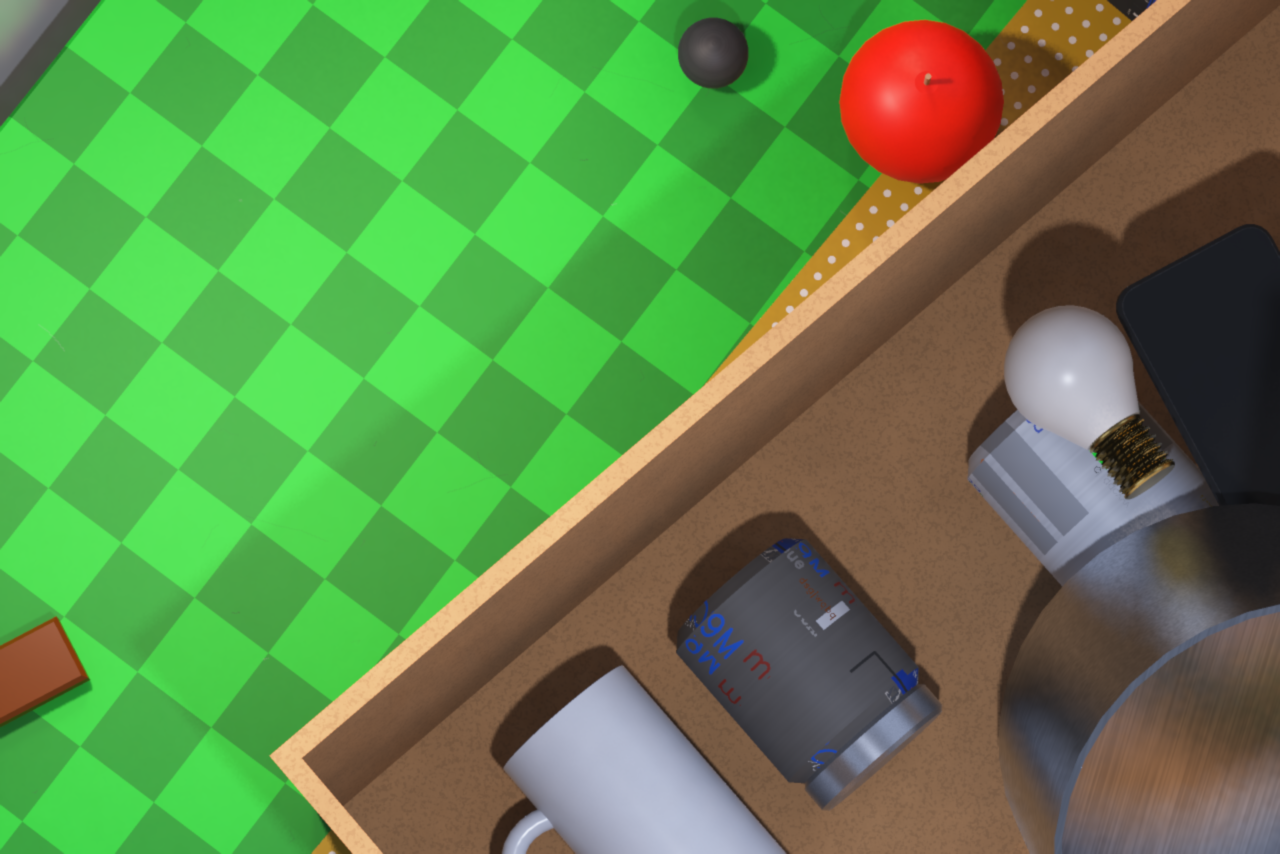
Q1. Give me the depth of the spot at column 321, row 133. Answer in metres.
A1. 1.84 m

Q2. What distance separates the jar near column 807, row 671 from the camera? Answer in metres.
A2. 1.72 m

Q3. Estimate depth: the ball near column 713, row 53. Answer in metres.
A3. 1.82 m

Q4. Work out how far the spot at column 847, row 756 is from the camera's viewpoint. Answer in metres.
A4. 1.72 m

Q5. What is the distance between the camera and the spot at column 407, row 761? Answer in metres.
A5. 1.79 m

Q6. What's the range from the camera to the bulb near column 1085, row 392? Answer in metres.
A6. 1.69 m

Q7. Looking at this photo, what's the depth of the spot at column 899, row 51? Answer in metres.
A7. 1.78 m

